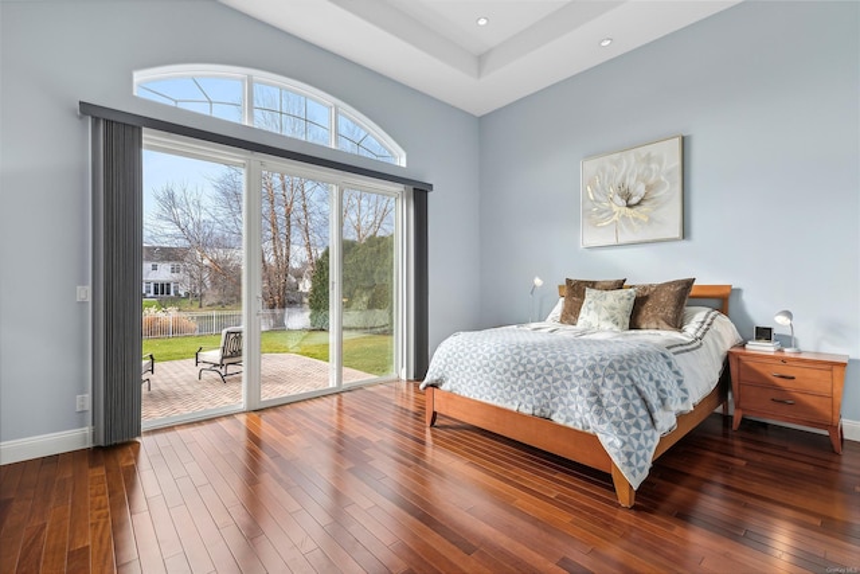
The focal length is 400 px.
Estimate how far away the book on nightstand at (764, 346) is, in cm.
292.4
